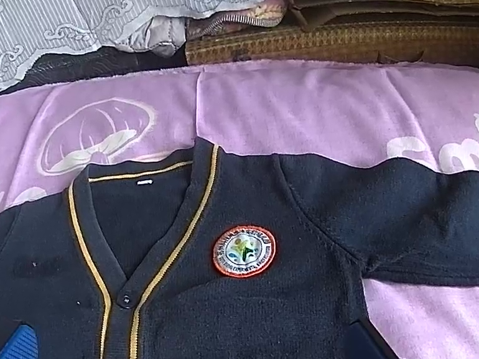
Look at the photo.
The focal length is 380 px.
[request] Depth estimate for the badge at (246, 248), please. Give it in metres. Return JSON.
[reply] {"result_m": 0.301}
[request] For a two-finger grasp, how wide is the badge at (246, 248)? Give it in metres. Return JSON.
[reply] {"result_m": 0.049}
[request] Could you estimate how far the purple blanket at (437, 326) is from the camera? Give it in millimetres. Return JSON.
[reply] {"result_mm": 223}
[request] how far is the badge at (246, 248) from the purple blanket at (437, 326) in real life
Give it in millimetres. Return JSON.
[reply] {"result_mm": 161}
